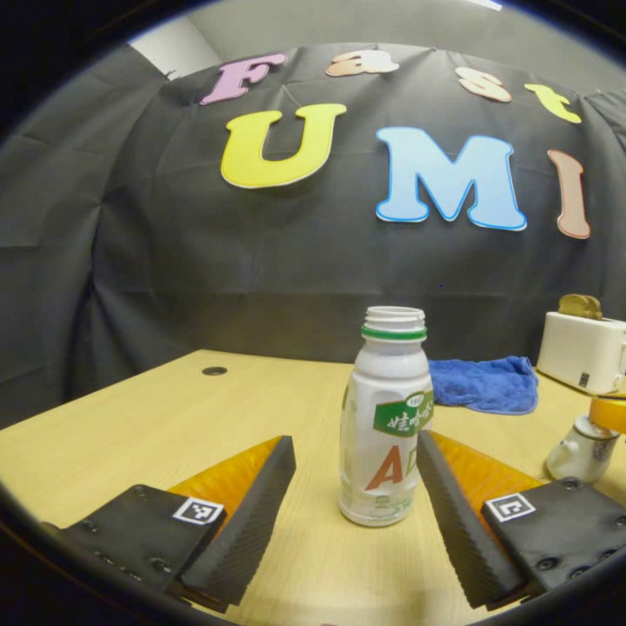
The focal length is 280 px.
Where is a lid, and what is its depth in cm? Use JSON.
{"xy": [392, 322], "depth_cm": 15.6}
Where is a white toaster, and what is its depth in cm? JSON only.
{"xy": [585, 344], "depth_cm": 43.8}
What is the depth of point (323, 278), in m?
0.613
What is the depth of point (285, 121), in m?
0.557
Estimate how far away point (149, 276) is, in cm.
61.1
